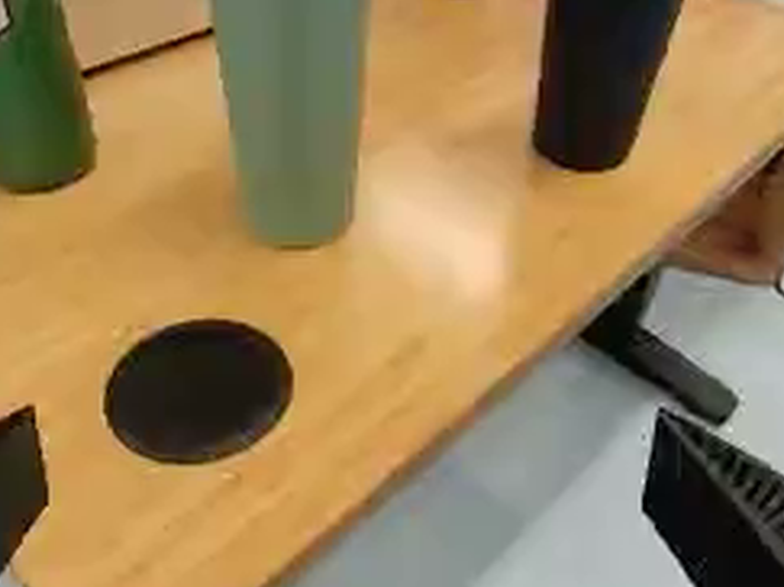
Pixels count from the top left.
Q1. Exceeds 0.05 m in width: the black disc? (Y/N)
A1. Y

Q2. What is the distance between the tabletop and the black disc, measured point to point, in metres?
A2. ~0.122 m

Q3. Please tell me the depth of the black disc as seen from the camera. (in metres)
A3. ~0.378 m

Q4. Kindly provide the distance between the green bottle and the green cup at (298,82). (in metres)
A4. ~0.181 m

